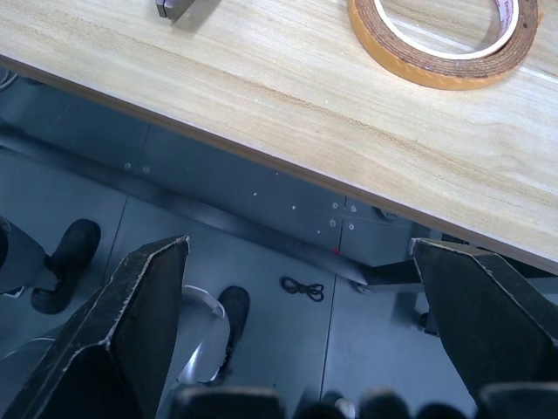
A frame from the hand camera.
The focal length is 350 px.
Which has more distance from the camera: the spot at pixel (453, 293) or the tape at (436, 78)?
Out of the tape at (436, 78) and the spot at pixel (453, 293), the one further from the camera is the tape at (436, 78).

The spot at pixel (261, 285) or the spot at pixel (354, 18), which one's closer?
Checking the spot at pixel (354, 18) against the spot at pixel (261, 285), the one with less depth is the spot at pixel (354, 18).

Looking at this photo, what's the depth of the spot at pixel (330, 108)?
The camera sees the spot at pixel (330, 108) at a depth of 185 mm.

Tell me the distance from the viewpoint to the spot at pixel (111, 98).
The spot at pixel (111, 98) lies at roughly 179 mm from the camera.

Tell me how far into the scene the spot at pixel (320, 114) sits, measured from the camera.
Seen from the camera, the spot at pixel (320, 114) lies at a depth of 184 mm.

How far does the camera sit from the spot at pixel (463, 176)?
From the look of it, the spot at pixel (463, 176) is 183 mm from the camera.

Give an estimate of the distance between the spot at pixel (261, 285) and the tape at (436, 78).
The spot at pixel (261, 285) and the tape at (436, 78) sit about 606 mm from each other.

